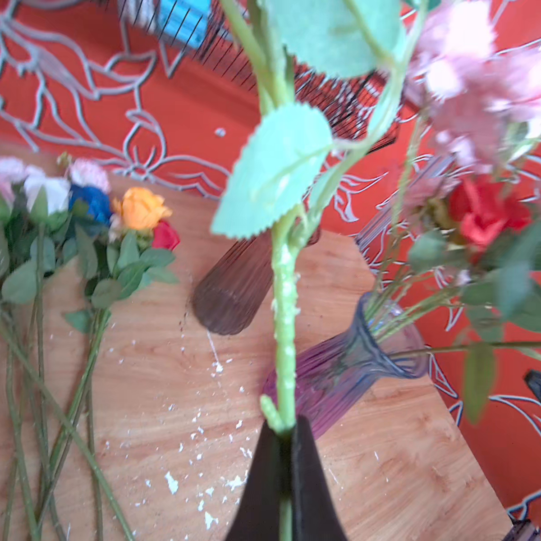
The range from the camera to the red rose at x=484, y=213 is 10.1 in.
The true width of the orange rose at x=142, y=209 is 2.3 in.
